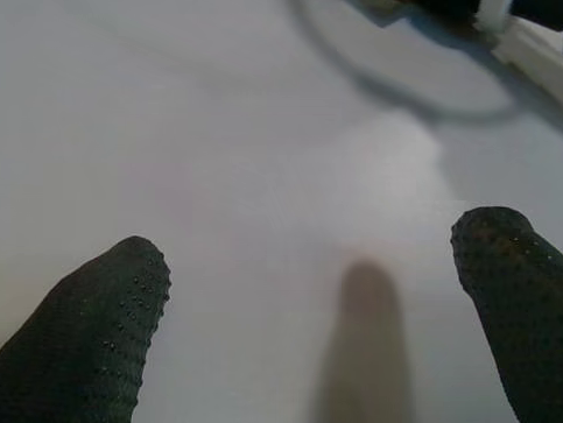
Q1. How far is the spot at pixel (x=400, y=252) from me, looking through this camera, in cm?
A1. around 13.7 cm

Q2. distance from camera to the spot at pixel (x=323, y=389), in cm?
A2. around 10.9 cm

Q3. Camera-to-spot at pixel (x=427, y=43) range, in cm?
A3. around 20.3 cm

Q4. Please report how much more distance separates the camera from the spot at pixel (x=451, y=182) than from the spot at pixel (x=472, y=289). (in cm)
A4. around 6.8 cm

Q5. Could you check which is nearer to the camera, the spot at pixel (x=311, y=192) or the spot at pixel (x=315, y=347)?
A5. the spot at pixel (x=315, y=347)

